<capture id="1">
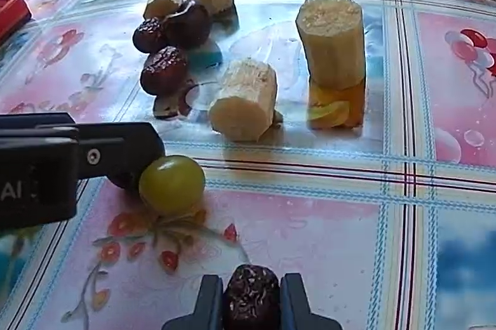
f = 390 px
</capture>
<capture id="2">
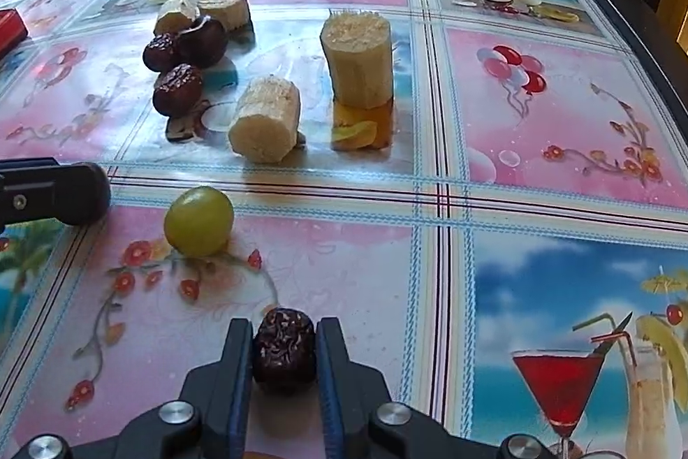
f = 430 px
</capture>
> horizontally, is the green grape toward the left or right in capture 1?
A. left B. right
A. left
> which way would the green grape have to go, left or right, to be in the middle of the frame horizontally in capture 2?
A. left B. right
B. right
